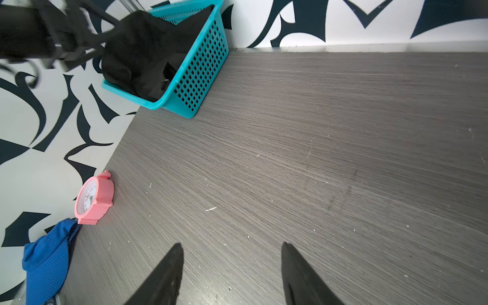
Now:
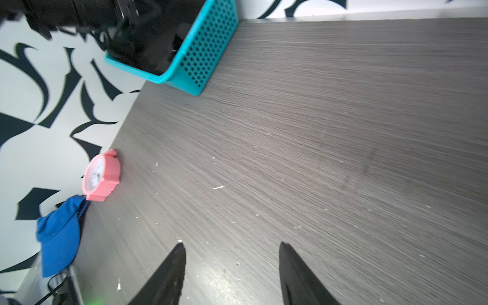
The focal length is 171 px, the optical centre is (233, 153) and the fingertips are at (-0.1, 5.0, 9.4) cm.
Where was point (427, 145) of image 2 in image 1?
[403, 166]
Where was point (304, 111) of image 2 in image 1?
[290, 134]
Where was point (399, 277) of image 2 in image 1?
[386, 298]
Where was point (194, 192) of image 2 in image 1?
[186, 214]
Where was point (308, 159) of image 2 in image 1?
[296, 180]
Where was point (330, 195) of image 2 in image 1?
[317, 216]
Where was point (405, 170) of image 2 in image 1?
[385, 190]
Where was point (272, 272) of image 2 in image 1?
[264, 297]
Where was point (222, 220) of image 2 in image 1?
[214, 243]
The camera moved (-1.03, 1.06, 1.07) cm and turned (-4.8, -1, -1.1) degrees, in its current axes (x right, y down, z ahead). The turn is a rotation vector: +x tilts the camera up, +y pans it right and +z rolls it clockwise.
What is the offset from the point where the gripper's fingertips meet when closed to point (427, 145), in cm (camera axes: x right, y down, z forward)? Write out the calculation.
Same point in image 1: (403, 166)
Lens distortion: small
With the camera's turn undone = (403, 166) rotated by (4.8, 1, 1.1) degrees = (408, 155)
Disparity in x = 408 - 427 = -19 px
Pixels from centre = 408 - 233 = 175 px
Depth = (focal length × move right - pixels from centre × move ahead) / disparity = (171 × (-1.03) - 175 × 1.07) / (-19) = (-176.13 - 187.25) / (-19) = -363.38 / (-19) = 19.1 cm
Right of the camera = (x - centre x) × depth / focal length = (427 - 233) × 19.1 / 171 = 21.7 cm
Down from the camera = (y - centre y) × depth / focal length = (145 - 153) × 19.1 / 171 = -0.9 cm
From the fingertips = (right, down, depth) - fingertips = (21.7, -0.9, 19.1) - (-0.1, 5.0, 9.4) = (21.8, -5.9, 9.7) cm
Between the fingers? no
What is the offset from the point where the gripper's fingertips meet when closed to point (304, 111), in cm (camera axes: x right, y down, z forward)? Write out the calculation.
Same point in image 1: (290, 134)
Lens distortion: small
With the camera's turn undone = (290, 134) rotated by (4.8, 1, 1.1) degrees = (295, 120)
Disparity in x = 295 - 304 = -9 px, too small to triangulate
Depth by eye ≈ 27.3 cm
Right of the camera ≈ 11.3 cm
Down from the camera ≈ -6.3 cm
From the fingertips = (right, down, depth) - fingertips = (11.3, -6.3, 27.3) - (-0.1, 5.0, 9.4) = (11.4, -11.3, 17.9) cm
Between the fingers? no
